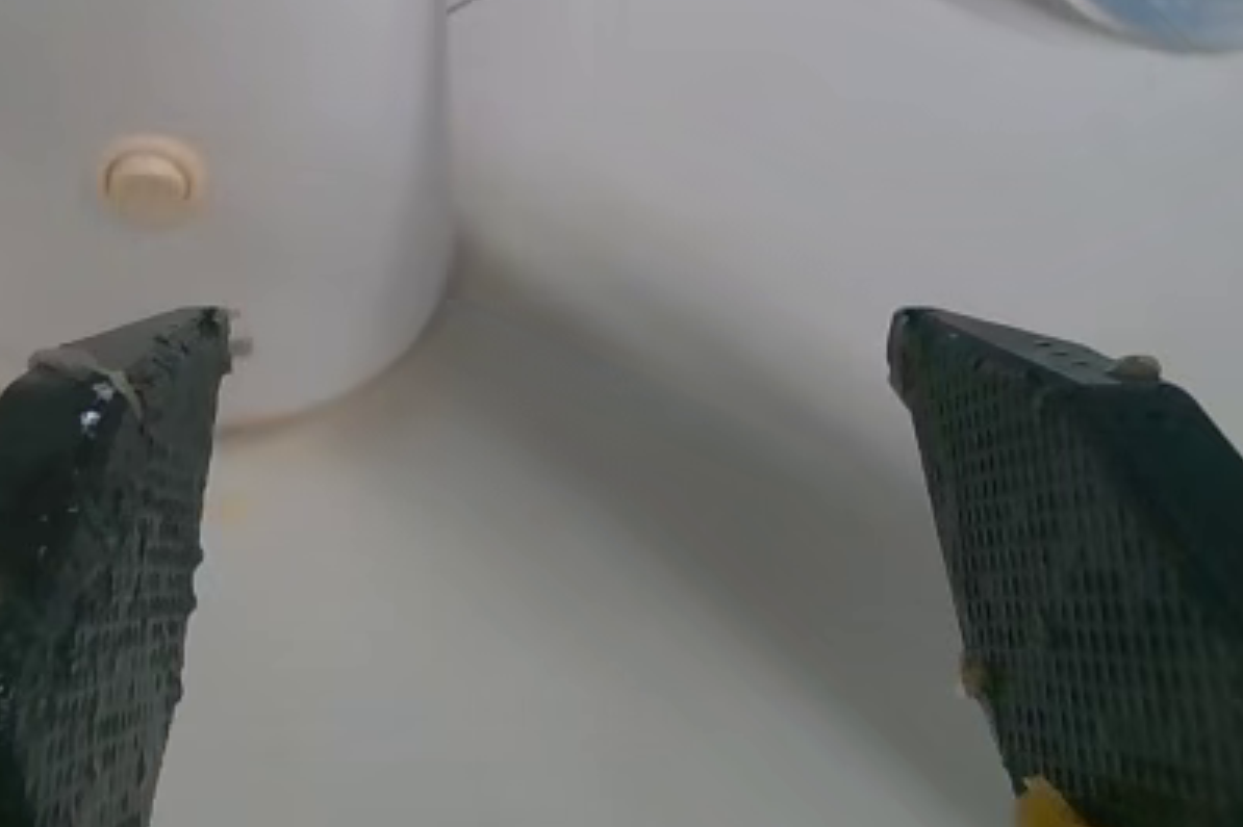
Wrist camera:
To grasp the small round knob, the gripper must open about 0.8 inches.
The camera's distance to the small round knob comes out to 9.6 inches.
